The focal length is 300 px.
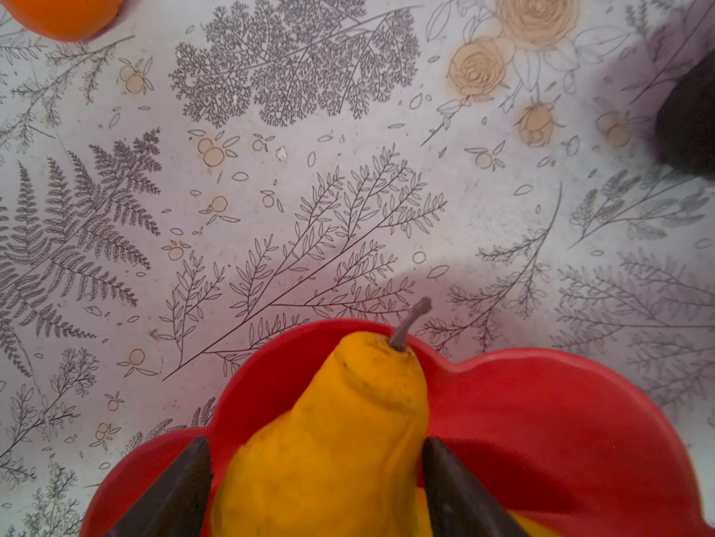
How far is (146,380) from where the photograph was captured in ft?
0.473

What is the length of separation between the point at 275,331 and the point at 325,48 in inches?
5.47

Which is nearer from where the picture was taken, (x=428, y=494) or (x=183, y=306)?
(x=428, y=494)

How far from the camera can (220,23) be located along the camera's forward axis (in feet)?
0.507

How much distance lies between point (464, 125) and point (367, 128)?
0.157 ft

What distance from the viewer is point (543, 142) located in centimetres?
15.9

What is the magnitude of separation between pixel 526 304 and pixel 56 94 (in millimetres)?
268

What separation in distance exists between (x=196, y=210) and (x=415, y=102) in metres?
0.124

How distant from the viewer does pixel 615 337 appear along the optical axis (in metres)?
0.157

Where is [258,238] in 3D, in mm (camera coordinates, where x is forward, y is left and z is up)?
(150, 52, 14)

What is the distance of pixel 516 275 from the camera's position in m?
0.156

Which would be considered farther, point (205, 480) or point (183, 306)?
point (183, 306)

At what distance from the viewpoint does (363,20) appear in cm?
15.8

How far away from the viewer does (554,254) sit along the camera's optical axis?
0.157 metres

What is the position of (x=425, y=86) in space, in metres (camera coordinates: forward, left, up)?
(0.158, -0.033, 0.085)

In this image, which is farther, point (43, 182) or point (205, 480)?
point (43, 182)

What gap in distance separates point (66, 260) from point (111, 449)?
0.098 metres

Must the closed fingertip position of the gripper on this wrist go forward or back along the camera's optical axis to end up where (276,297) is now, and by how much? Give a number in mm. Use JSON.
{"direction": "forward", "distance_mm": 58}

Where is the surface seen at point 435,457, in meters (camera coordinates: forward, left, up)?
(0.087, -0.021, -0.050)

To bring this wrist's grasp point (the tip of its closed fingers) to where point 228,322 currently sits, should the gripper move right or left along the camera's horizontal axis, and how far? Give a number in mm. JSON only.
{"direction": "left", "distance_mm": 55}

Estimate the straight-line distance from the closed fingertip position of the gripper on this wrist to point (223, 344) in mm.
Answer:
81

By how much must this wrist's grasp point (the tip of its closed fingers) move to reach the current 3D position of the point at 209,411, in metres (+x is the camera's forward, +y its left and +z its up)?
(0.053, 0.064, -0.016)

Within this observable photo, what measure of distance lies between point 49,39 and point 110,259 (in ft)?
0.397

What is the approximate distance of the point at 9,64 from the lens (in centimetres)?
14.7

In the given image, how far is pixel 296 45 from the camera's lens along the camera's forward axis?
0.156 meters
